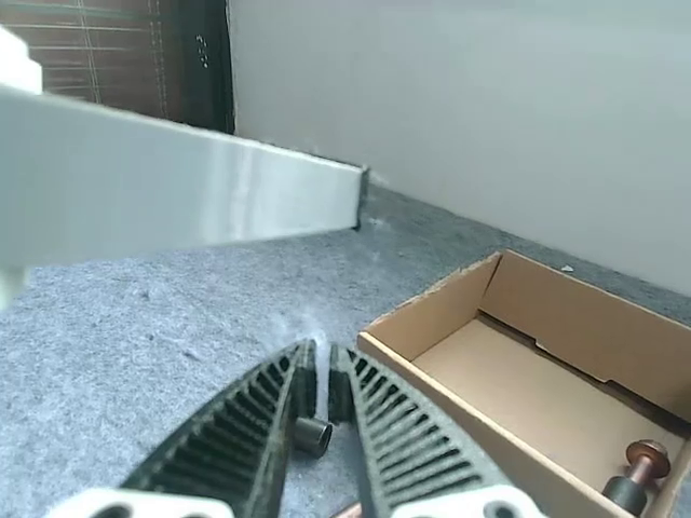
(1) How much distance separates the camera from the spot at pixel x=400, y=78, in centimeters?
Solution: Close to 53.4 centimeters.
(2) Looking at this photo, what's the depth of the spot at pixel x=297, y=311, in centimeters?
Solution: 37.2 centimeters, roughly.
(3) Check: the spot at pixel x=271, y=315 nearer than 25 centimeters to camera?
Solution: No.
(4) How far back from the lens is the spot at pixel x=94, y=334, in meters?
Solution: About 0.337 meters from the camera.
